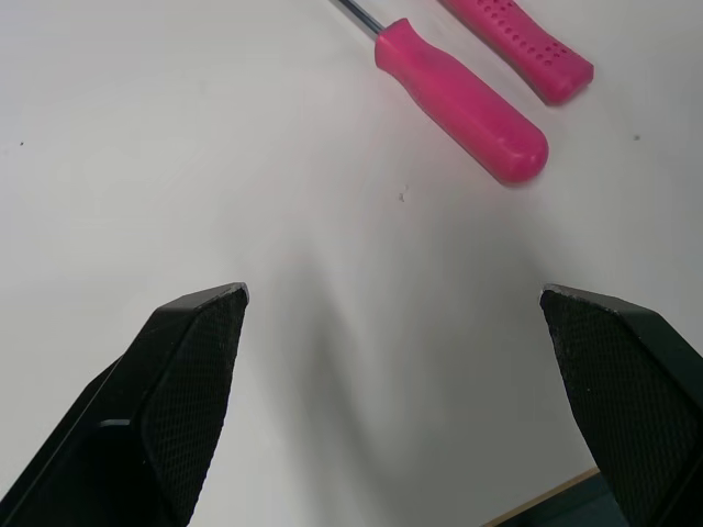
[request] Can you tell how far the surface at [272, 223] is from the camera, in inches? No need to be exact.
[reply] 6 in
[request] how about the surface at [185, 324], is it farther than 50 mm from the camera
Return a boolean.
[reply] true
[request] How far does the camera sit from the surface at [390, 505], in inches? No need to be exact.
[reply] 5 in
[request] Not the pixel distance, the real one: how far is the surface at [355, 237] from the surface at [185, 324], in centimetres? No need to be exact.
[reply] 10 cm
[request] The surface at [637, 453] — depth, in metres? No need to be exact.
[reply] 0.07 m
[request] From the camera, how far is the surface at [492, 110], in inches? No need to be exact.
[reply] 6 in
